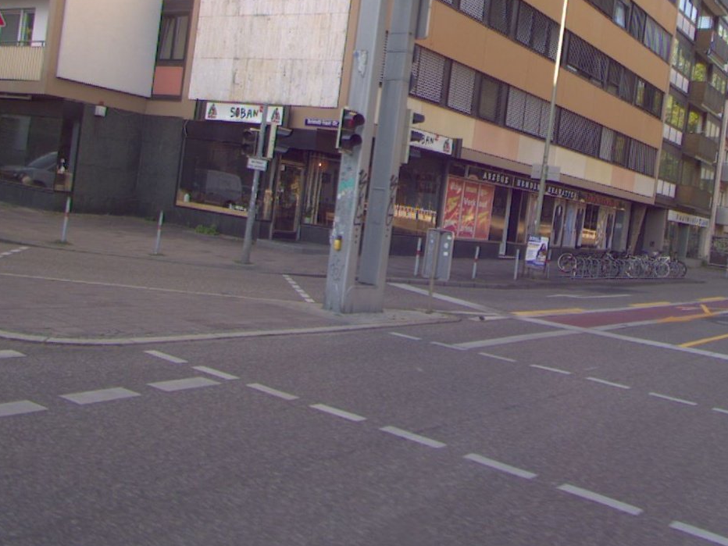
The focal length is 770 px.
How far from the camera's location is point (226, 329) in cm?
903

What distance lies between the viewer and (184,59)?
2286 cm

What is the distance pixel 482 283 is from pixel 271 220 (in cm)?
592

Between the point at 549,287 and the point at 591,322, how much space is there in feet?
27.2

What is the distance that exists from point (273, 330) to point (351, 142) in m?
2.93

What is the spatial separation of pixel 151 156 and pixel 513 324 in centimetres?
1498

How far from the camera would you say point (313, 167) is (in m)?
22.4

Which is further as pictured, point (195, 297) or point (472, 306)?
point (472, 306)

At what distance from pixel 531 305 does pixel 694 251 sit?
118ft

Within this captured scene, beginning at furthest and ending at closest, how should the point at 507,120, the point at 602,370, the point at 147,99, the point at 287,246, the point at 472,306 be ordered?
the point at 507,120
the point at 147,99
the point at 287,246
the point at 472,306
the point at 602,370

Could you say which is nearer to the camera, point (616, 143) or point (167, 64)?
point (167, 64)

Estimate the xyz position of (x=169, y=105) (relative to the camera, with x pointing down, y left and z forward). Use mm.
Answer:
(-4740, 5603, 23272)

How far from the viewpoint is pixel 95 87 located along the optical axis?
2254 centimetres

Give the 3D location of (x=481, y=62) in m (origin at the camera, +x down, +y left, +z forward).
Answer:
(-6.32, -3.67, 23.46)

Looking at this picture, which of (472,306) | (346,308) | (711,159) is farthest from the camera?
(711,159)

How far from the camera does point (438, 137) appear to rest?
22094mm

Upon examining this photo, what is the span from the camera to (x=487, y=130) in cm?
2431

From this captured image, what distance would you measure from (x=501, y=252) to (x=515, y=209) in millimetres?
1661

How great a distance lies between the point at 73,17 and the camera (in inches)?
855

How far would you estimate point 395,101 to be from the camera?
37.0ft

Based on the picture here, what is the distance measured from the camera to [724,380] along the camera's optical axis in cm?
901

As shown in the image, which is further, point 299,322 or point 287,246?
point 287,246

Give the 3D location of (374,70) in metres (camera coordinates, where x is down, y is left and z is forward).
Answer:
(-2.74, -0.17, 10.79)
